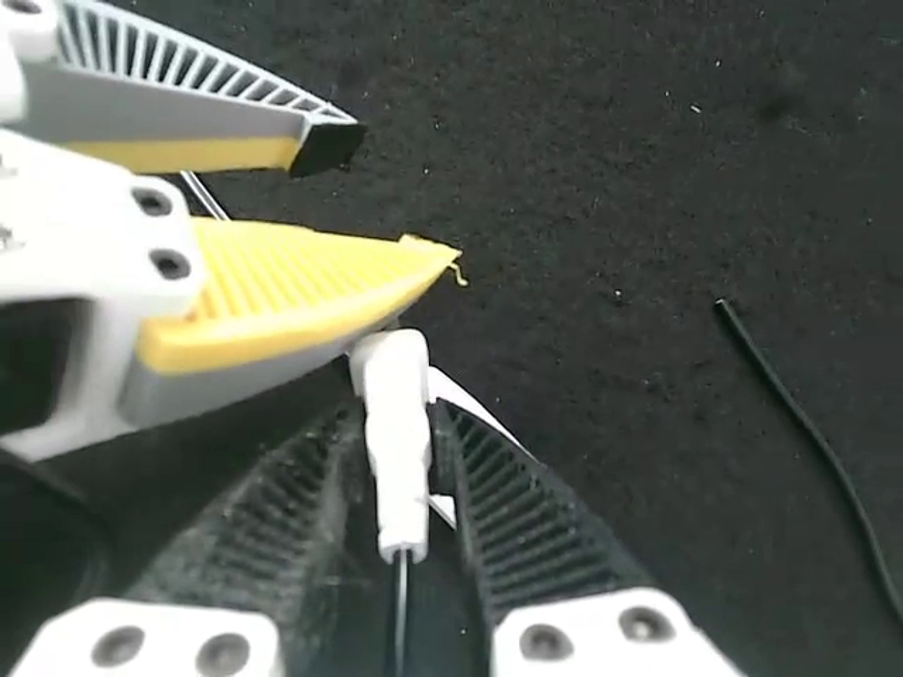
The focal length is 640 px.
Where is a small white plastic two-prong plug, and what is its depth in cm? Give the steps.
Position in the image: (390, 360)
Endpoints: (388, 332), (394, 555)
Apparent size = sqrt((394 - 388)**2 + (555 - 332)**2) = 223 px
Physical size ~ 4.1 cm
Distance = focal length * physical size / apparent size = 640 * 4.1 / 223 = 11.8 cm
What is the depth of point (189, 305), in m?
0.079
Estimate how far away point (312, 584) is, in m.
0.084
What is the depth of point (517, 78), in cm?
23.7
